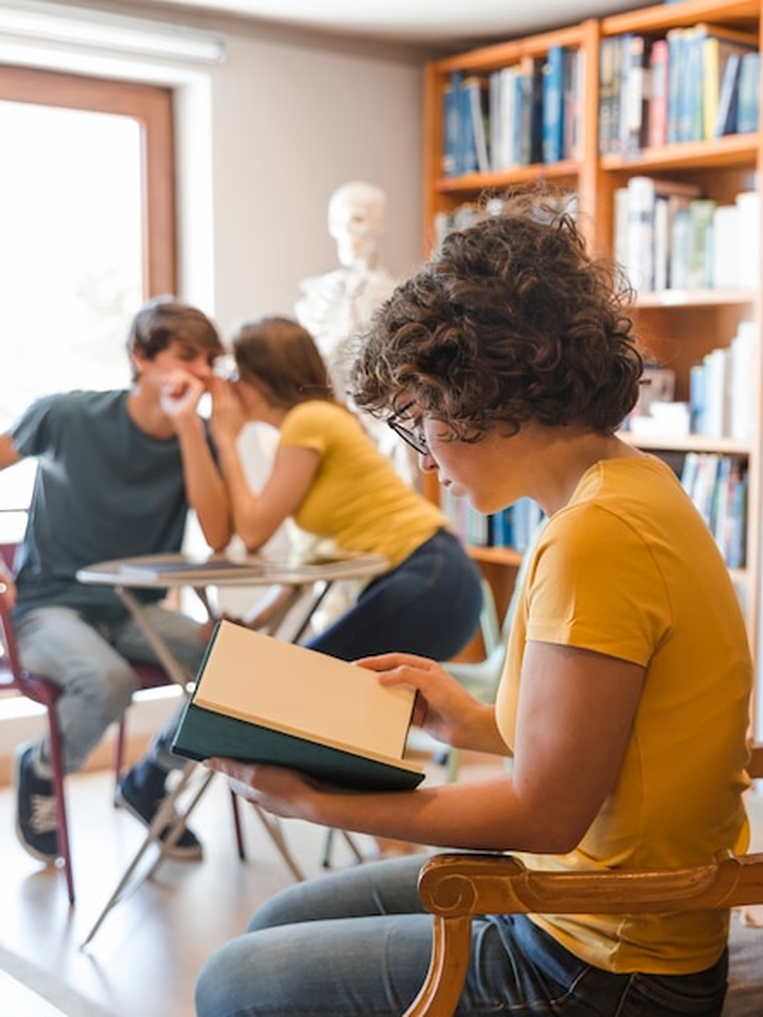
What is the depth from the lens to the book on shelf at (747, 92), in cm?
386.5
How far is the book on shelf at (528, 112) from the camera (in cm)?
450.4
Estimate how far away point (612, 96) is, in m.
4.25
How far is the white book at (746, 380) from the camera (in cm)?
393.8
